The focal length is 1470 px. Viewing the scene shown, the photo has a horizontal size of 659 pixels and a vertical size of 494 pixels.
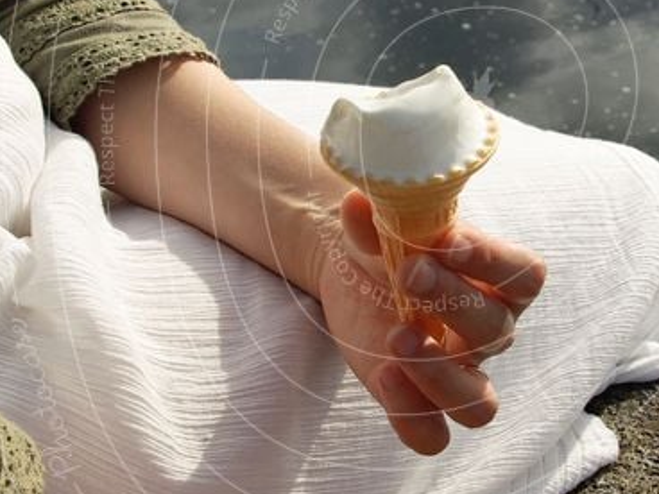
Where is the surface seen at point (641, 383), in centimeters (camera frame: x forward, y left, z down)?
(81, -17, 8)

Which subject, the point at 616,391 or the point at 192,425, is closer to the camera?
the point at 192,425

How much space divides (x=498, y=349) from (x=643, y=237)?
16 cm

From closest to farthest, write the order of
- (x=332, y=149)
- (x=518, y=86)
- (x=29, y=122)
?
(x=332, y=149) → (x=29, y=122) → (x=518, y=86)

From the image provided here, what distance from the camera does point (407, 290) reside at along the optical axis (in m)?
0.62

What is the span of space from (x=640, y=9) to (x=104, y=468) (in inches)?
36.3

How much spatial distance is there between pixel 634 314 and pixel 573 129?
0.51 m

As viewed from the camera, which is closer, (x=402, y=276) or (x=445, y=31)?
(x=402, y=276)

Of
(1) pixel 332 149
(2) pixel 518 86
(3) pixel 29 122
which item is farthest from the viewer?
(2) pixel 518 86

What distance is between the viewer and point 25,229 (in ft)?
2.30

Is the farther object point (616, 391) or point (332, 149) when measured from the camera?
point (616, 391)

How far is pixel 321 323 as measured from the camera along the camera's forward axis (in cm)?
69

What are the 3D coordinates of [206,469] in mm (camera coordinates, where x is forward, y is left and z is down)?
(650, 53, 96)

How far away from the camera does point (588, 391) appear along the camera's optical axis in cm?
76

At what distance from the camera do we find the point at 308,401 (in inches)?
26.7

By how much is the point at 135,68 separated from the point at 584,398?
0.29m

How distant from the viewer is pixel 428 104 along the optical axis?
57cm

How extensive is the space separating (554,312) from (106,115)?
10.0 inches

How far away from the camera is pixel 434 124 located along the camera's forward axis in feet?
1.86

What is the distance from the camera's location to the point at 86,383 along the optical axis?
63 cm

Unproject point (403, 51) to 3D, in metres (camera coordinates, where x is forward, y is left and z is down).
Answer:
(1.36, -0.07, -0.18)

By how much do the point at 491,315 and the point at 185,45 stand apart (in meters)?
0.25

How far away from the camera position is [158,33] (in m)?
0.79
